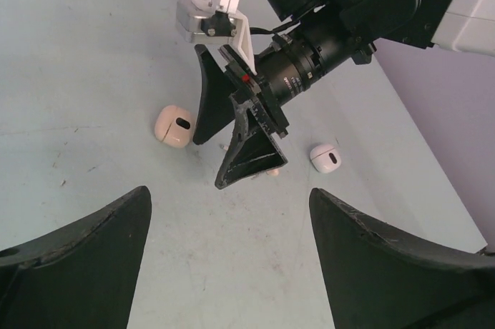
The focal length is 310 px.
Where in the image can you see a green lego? This photo doesn't show any green lego.
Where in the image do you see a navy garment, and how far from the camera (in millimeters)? I can't spot any navy garment.
Where in the image do you see a pink case, and how far from the camera (in millimeters)? 174,125, 364 millimeters
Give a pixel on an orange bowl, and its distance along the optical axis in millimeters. I don't see the orange bowl anywhere in the frame.
Give a pixel on a small white case, and its distance along the optical axis in millimeters. 325,158, 473 millimeters
